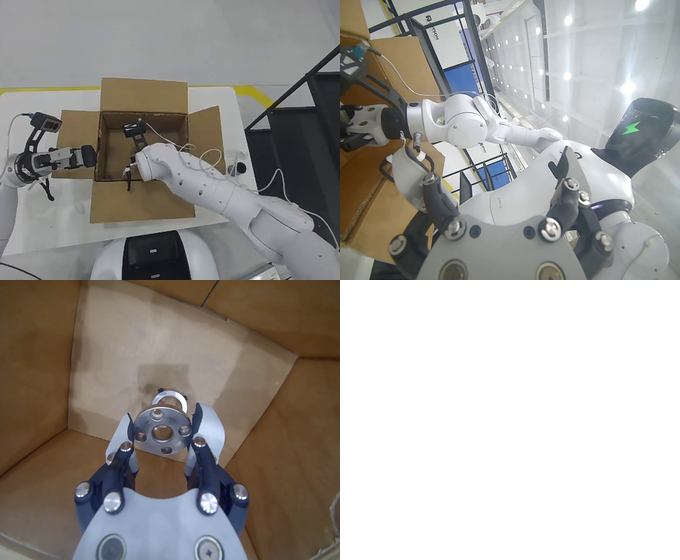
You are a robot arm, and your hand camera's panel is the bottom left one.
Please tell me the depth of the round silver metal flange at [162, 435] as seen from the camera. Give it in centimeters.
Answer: 11.7 centimetres
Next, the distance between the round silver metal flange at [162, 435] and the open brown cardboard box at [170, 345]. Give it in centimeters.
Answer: 11.3 centimetres
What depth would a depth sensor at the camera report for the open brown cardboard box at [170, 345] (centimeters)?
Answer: 15.7 centimetres
